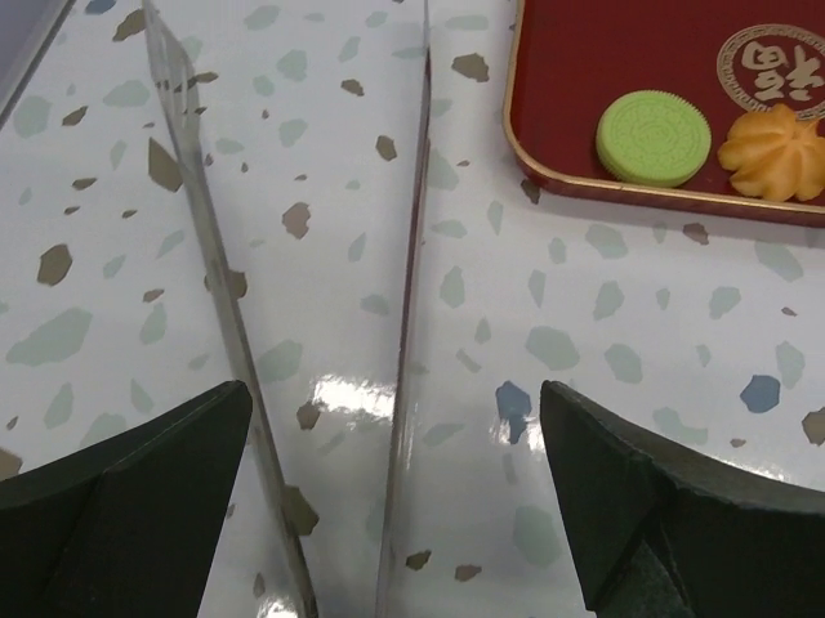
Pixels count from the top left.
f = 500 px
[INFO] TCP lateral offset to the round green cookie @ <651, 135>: right 10.2 cm
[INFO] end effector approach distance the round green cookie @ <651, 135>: 10.7 cm
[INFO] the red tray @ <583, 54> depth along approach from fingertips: 16.1 cm
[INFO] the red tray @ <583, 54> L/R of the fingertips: right
